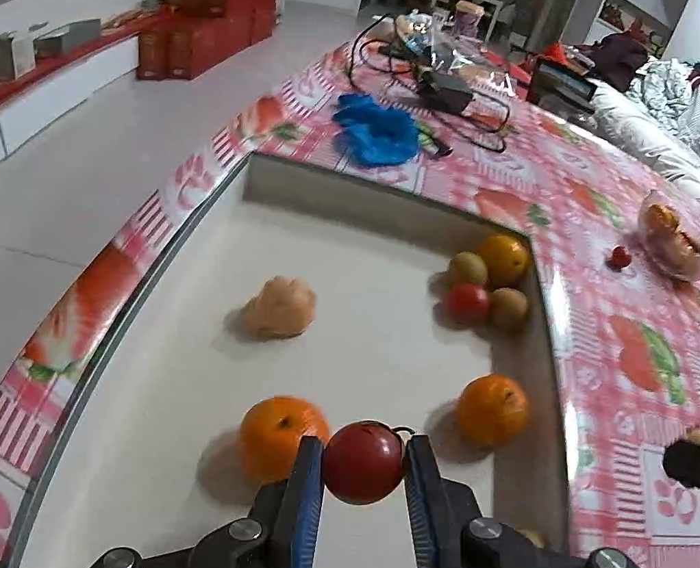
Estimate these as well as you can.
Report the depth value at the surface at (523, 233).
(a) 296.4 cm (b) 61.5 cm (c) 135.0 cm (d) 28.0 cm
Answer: (d) 28.0 cm
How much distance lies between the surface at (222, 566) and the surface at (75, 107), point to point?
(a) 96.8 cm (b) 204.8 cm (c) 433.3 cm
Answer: (b) 204.8 cm
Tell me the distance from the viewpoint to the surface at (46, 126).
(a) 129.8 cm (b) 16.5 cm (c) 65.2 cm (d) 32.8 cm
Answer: (a) 129.8 cm
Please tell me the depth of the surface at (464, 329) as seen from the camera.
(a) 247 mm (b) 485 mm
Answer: (a) 247 mm
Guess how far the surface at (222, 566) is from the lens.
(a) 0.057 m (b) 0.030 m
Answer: (a) 0.057 m
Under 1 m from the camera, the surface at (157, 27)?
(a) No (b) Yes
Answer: (a) No
